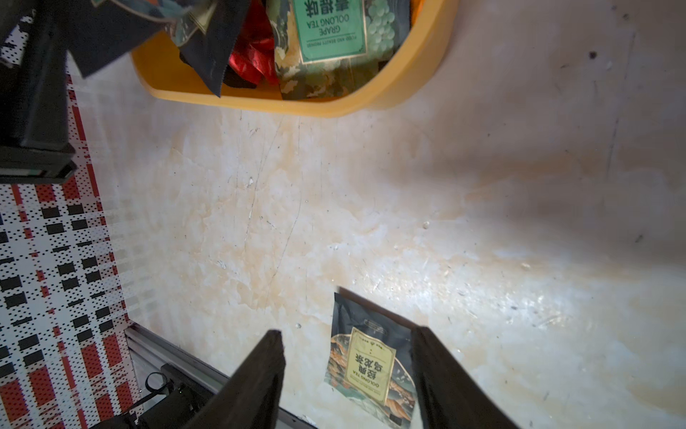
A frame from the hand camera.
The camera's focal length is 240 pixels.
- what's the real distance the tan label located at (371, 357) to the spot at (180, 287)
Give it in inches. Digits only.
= 12.7
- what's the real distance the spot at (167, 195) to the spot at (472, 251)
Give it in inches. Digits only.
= 15.2
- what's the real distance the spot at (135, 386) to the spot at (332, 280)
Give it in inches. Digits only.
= 27.7
